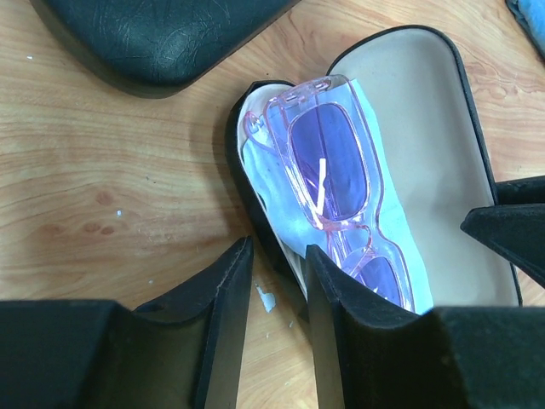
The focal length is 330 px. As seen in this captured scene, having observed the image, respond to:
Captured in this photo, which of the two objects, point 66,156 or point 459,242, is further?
point 459,242

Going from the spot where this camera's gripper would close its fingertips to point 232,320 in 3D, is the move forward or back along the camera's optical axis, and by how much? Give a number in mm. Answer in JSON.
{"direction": "back", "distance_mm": 53}

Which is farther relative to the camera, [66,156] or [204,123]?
[204,123]

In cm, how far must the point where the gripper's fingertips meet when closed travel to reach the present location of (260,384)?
6.6

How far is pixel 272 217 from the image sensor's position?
0.14 m

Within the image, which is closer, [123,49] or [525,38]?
[123,49]

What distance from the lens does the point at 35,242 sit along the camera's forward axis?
106mm

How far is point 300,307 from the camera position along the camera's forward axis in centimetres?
15.9

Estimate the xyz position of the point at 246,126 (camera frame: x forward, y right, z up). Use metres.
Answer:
(0.130, -0.012, 0.031)

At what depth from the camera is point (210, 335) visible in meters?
0.07

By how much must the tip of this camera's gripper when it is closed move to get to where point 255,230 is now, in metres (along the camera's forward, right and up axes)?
(0.003, -0.009, 0.008)

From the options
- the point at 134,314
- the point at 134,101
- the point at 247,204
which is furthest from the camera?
the point at 247,204

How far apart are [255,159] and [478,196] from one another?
0.354ft

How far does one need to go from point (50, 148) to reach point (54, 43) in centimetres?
3.6

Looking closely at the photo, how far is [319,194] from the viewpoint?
142 millimetres

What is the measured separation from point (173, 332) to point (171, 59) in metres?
0.09

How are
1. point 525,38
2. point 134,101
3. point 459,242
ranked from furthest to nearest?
point 525,38, point 459,242, point 134,101

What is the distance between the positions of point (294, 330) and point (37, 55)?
0.508 ft

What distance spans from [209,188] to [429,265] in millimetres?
121

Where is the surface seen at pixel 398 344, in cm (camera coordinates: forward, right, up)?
(4.1, 1.5, -1.7)

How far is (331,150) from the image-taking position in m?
0.14

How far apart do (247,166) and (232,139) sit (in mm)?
14

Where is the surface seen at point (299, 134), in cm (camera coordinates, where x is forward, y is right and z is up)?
(13.7, 0.9, 3.0)

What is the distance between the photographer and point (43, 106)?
0.353 feet

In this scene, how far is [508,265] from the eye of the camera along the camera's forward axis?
16.4cm

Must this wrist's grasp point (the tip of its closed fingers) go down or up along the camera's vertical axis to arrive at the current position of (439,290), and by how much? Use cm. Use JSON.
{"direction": "down", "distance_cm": 2.6}

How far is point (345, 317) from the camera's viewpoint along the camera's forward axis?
68mm
